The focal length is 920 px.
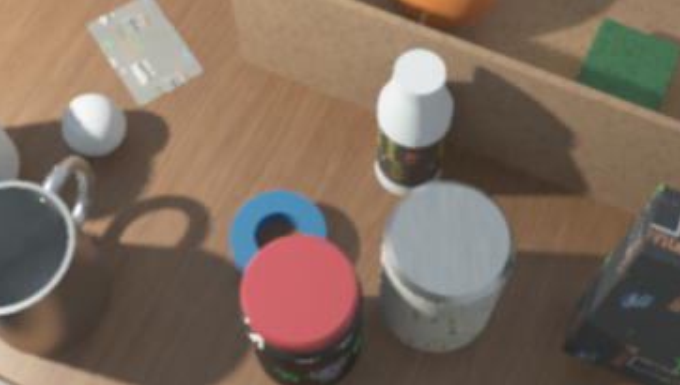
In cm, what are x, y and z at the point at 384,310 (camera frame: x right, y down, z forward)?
(2.8, 7.5, 59.1)

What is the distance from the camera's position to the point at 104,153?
0.64 meters

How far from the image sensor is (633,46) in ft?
2.13

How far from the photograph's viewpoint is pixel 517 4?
703mm

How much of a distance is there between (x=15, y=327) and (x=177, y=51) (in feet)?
0.81

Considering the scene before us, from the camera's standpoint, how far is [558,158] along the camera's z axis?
0.61 metres

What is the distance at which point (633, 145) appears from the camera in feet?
1.84

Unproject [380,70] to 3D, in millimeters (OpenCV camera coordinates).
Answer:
(27, -82, 614)

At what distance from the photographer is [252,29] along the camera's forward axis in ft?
2.10

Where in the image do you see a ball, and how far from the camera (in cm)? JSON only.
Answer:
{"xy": [92, 124], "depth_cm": 62.3}

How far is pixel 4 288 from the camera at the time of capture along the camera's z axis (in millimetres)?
616

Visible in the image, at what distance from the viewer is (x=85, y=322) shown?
0.59 m
